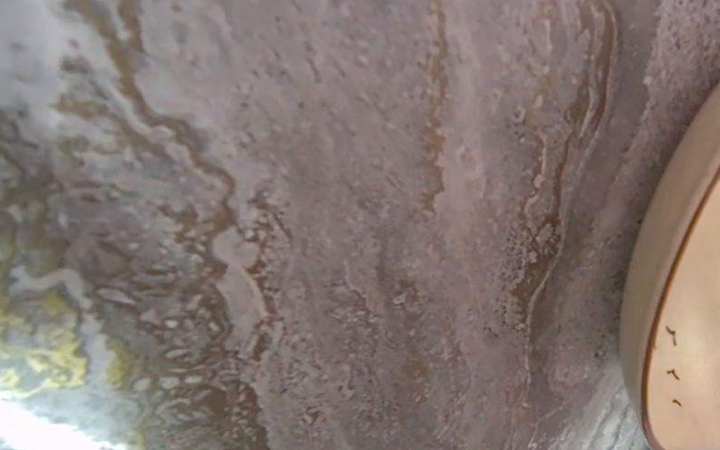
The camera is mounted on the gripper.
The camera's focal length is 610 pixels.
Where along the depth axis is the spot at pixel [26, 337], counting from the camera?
That's 4.6 inches.
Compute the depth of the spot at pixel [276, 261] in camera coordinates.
About 5.2 inches.
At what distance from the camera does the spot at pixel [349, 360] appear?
Around 6.0 inches.
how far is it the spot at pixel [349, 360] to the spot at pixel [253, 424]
Estimated: 1.0 inches.
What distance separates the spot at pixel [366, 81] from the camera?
Its depth is about 5.0 inches.
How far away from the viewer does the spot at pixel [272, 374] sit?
I'd estimate 5.6 inches.
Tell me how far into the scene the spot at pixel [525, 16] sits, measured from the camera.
I'd estimate 5.3 inches.
